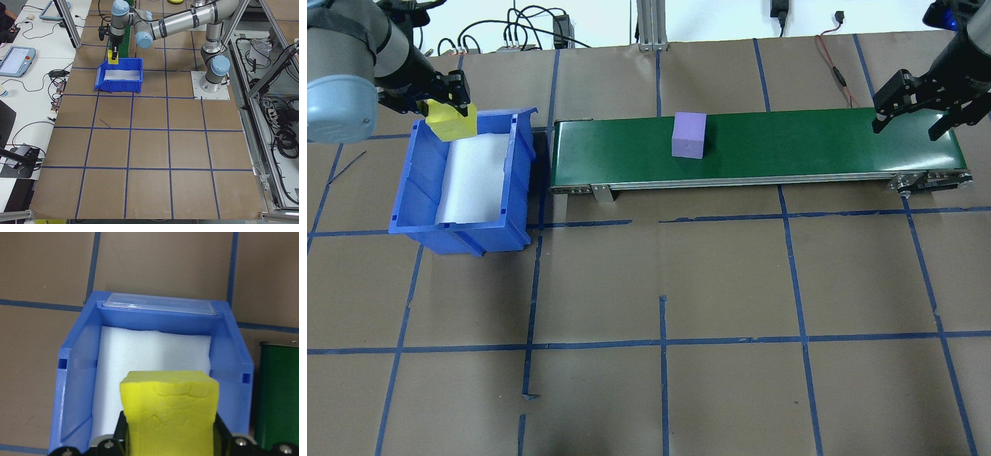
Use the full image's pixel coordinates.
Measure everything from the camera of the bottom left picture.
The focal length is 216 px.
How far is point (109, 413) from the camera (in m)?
0.32
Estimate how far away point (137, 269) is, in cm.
36.6
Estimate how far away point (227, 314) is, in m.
0.29
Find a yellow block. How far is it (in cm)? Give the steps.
Location: (170, 404)
Edge pixels: (124, 413), (216, 413)
Size in the image = 216 - 124 = 92 px
Actual size ≈ 5.8 cm
Depth = focal length * actual size / size in the image = 216 * 5.8 / 92 = 13.6 cm
